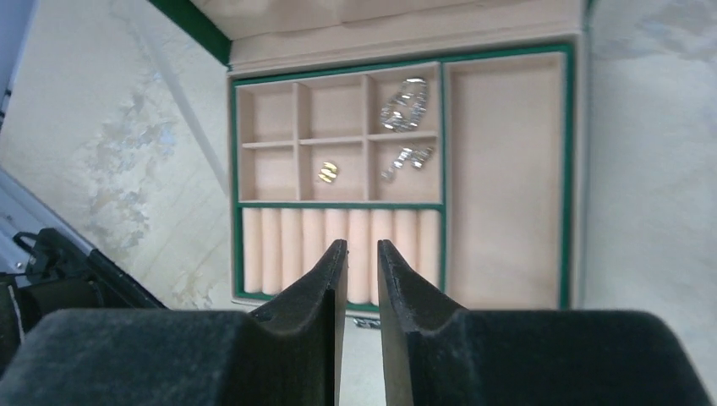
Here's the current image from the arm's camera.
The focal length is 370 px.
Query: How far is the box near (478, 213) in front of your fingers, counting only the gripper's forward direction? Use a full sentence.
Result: Depth-wise, along the approach, the box near (478, 213) lies in front of the fingers by 2.3 in.
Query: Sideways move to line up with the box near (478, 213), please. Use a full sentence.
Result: The lateral shift required before the jaws line up with the box near (478, 213) is 2.8 in to the right.
